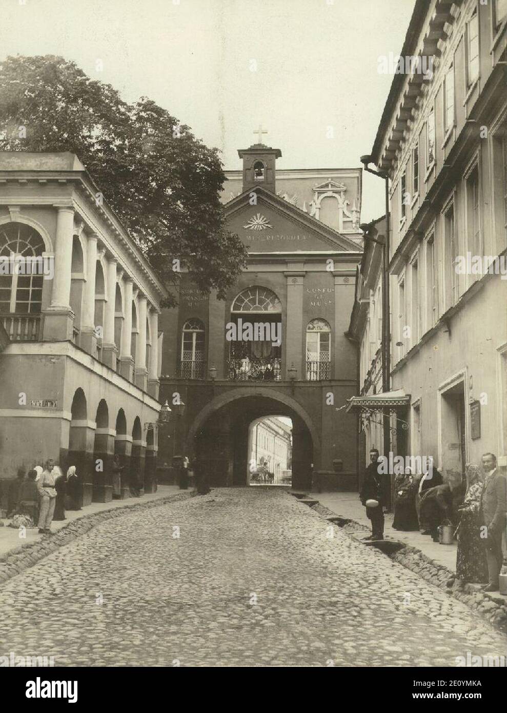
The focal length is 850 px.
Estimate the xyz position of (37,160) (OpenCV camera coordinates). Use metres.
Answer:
(-5.30, -4.81, 20.97)

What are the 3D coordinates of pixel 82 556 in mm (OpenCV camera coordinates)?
(-2416, 2817, 12039)

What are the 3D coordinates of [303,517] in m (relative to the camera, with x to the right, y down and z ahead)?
(1.24, 3.97, 21.09)

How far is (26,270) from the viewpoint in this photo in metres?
21.1

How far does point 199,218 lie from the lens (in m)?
32.3

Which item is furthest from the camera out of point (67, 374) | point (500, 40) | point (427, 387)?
point (67, 374)

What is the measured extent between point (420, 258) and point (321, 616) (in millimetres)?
11867

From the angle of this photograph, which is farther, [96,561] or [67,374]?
[67,374]

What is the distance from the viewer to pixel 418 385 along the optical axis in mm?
18266

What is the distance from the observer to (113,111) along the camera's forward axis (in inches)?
1219

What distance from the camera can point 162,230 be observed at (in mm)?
31547

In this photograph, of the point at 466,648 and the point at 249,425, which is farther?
the point at 249,425

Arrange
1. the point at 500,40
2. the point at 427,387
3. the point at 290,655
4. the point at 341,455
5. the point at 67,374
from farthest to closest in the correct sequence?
1. the point at 341,455
2. the point at 67,374
3. the point at 427,387
4. the point at 500,40
5. the point at 290,655

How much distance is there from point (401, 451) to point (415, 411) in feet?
6.68

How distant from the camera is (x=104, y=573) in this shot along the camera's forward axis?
1029 centimetres

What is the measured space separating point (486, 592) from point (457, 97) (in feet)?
29.9

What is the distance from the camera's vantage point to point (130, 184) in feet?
100

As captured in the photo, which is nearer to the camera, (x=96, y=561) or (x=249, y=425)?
(x=96, y=561)

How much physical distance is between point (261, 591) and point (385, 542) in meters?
5.18

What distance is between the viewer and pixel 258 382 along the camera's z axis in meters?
40.3

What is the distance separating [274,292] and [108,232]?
17330 millimetres

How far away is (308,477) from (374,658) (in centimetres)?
3676

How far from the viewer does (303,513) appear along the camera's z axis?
2259 cm
